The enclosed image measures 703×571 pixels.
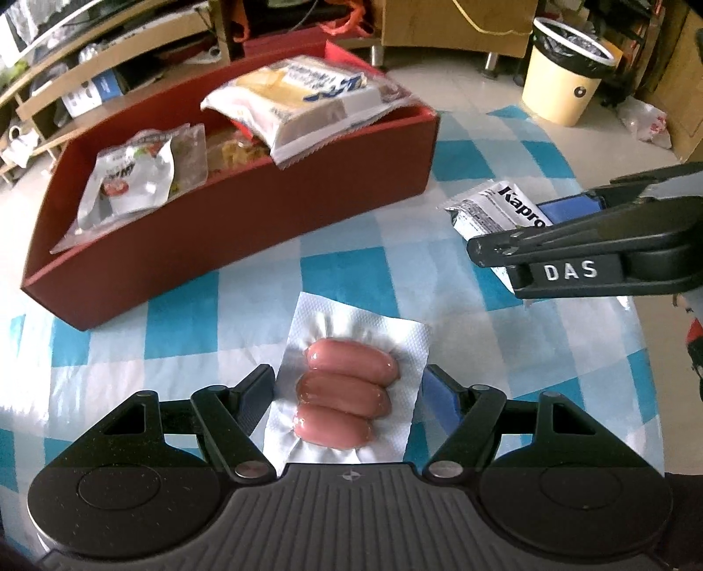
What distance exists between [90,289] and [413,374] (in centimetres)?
19.9

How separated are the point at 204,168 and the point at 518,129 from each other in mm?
307

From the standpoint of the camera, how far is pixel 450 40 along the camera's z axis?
2.127 ft

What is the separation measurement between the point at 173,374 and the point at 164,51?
3.441ft

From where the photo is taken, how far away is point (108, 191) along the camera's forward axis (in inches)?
5.01

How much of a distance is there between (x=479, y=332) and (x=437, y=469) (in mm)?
143

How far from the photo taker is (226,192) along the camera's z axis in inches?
6.31

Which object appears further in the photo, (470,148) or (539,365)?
(470,148)

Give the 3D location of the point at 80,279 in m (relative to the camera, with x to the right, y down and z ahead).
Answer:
(-0.165, -0.011, 0.150)

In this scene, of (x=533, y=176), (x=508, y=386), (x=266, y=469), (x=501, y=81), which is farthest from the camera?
(x=501, y=81)

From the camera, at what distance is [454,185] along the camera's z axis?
24.1 centimetres

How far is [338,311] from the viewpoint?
0.158m

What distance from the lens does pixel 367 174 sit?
19.6 cm

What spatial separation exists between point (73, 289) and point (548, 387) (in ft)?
0.996

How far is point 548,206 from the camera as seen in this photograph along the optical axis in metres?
0.184

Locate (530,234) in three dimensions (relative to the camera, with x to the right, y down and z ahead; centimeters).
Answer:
(7.3, -2.6, 11.9)

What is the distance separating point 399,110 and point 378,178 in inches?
1.92

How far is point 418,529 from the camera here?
44 mm

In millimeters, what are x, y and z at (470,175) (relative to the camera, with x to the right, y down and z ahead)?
(99, -102, 247)

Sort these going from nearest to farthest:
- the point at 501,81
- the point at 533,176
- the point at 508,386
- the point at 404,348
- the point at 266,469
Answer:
1. the point at 266,469
2. the point at 404,348
3. the point at 508,386
4. the point at 533,176
5. the point at 501,81

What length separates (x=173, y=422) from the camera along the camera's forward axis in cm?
8.7

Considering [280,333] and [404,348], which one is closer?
[404,348]

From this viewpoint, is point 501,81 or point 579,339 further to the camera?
point 501,81
